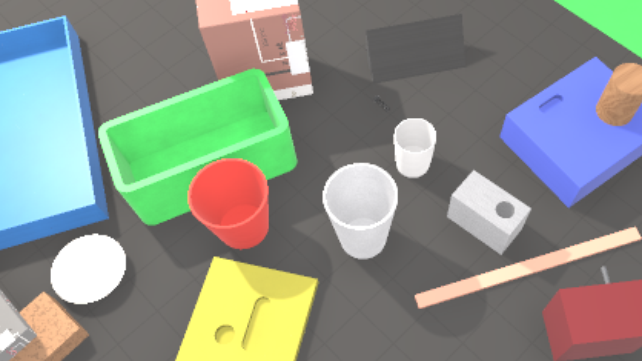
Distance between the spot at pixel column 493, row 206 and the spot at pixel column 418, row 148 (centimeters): 14
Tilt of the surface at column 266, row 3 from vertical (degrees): 90
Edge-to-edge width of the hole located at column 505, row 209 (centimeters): 2
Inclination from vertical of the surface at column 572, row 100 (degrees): 90
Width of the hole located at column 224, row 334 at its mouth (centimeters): 2
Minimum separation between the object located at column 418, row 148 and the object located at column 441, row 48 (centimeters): 11
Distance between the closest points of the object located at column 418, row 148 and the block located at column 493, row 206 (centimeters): 5
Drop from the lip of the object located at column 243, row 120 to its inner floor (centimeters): 7
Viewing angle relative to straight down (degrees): 30
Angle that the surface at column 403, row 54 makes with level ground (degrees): 52
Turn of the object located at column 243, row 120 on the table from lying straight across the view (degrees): 23
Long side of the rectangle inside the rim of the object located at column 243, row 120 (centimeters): 18
